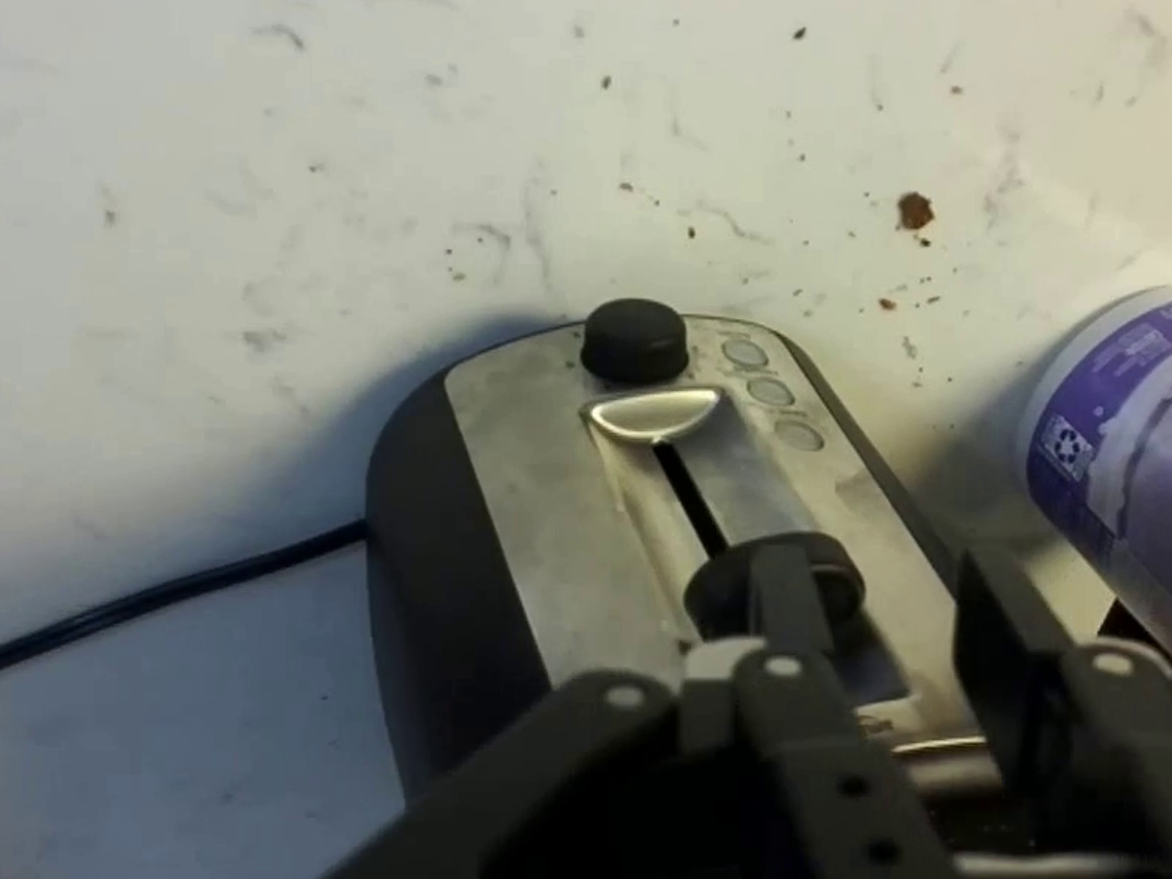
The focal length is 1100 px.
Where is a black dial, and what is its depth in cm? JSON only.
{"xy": [635, 345], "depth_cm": 28.5}
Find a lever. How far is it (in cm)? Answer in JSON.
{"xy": [720, 591], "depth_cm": 22.8}
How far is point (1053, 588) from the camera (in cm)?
49.8
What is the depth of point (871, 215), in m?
0.343
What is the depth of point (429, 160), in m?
0.287
